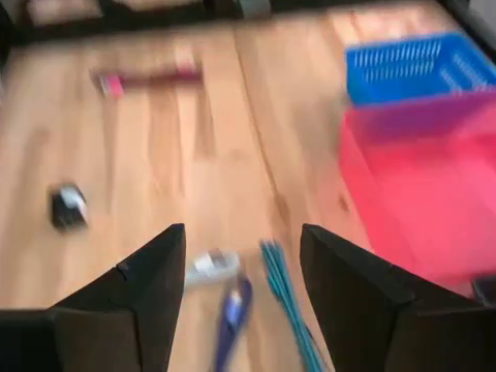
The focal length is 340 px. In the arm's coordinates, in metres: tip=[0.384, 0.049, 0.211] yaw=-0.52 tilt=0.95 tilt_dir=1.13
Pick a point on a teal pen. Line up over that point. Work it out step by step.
Teal pen: at (286, 300)
Where the gripper would land: (257, 347)
Error right in the picture ≈ 0.029 m
Error up in the picture ≈ 0.038 m
Picture right, in the arm's axes = (cos(yaw), sin(yaw)) = (cos(-0.52), sin(-0.52)) = (0.868, -0.497)
Picture up, in the arm's axes = (-sin(yaw), cos(yaw)) = (0.497, 0.868)
Move = error right * picture right + error up * picture up = 0.029 * (0.868, -0.497) + 0.038 * (0.497, 0.868) = (0.044, 0.019) m
New position = tip + move = (0.384, 0.049) + (0.044, 0.019) = (0.428, 0.068) m
Length of the move = sqrt(0.044^2 + 0.019^2) = 0.048 m
Already lined up (within 0.02 m)? 0.048 >= 0.02, so no
